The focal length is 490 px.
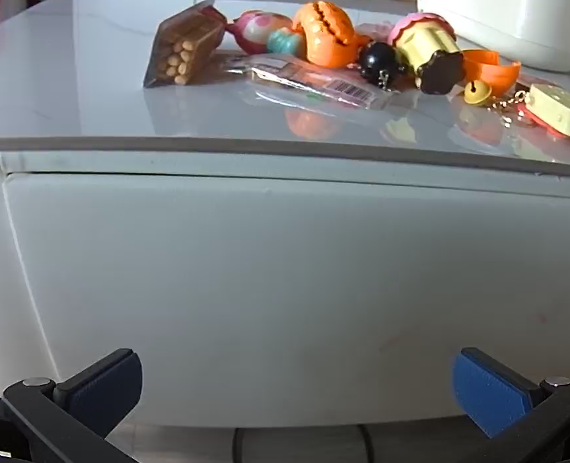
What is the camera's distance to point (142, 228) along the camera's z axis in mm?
246

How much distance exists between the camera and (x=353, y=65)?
31.2 centimetres

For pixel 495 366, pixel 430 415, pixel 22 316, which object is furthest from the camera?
pixel 430 415

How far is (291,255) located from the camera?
264mm

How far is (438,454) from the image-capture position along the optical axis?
49.5 centimetres

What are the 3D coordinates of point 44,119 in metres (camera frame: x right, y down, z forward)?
(-0.127, -0.059, 0.237)

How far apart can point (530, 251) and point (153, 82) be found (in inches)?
9.84

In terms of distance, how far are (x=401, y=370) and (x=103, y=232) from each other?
0.22 metres

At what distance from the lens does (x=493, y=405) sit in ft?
0.36

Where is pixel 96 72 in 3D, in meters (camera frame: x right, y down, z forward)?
(-0.125, -0.105, 0.301)

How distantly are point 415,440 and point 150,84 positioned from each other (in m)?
0.46

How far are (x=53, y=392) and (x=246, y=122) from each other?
0.591 feet

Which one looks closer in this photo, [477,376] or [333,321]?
[477,376]

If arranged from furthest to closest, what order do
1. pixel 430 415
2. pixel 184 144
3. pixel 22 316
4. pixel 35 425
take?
pixel 430 415
pixel 22 316
pixel 184 144
pixel 35 425

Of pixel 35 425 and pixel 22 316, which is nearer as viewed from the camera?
pixel 35 425

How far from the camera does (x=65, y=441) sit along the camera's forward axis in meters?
0.07

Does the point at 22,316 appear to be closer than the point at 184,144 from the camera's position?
No

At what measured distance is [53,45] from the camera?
360 millimetres

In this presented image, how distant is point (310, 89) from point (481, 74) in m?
0.13

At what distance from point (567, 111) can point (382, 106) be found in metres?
0.12

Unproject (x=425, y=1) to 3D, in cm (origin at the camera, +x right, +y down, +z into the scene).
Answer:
(17.3, -28.6, 55.6)

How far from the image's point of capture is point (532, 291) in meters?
0.30

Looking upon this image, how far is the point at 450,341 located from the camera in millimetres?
320
